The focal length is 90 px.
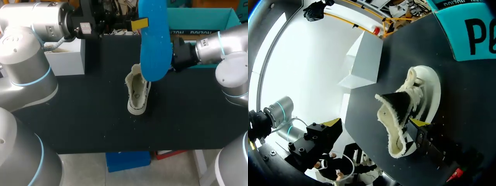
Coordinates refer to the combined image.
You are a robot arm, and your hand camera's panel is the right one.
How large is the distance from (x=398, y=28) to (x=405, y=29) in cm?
176.2

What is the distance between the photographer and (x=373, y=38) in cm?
46.0

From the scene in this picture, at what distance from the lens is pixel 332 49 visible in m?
1.444

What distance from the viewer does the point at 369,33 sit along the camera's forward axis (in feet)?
1.454

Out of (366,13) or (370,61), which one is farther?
(366,13)

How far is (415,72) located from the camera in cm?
17.4

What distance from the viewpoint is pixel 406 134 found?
6.22 inches

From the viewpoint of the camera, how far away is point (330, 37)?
137.7 centimetres

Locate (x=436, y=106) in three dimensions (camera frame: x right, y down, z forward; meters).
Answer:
(0.148, 0.032, 0.168)

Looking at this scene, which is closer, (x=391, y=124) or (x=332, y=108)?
(x=391, y=124)

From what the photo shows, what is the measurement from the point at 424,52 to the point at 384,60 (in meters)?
0.231

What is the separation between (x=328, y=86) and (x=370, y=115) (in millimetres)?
1303

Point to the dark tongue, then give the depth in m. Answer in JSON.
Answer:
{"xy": [398, 104], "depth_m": 0.148}

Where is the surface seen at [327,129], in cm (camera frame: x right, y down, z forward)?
(-4.5, 3.7, 7.7)

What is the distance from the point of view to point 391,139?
223mm

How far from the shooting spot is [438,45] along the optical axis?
0.191 metres

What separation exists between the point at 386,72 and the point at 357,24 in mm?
2129

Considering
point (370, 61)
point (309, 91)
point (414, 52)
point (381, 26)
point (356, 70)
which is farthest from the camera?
point (381, 26)
